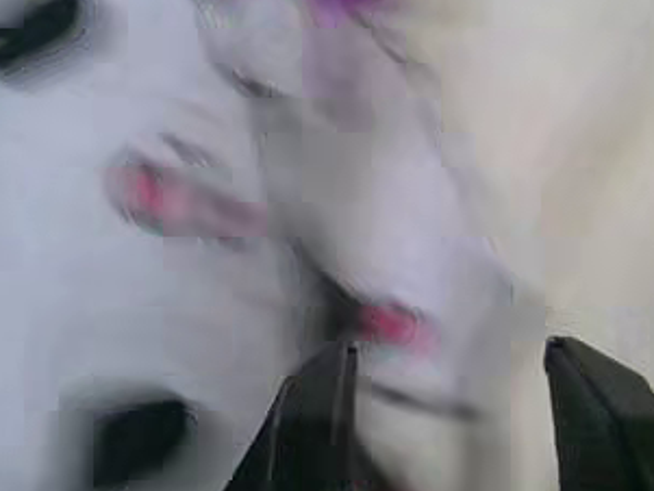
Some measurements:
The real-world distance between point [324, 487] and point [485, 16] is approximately six inches.
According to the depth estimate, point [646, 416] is three inches from the camera.
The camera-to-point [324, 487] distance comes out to three inches.
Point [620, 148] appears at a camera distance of seven inches.
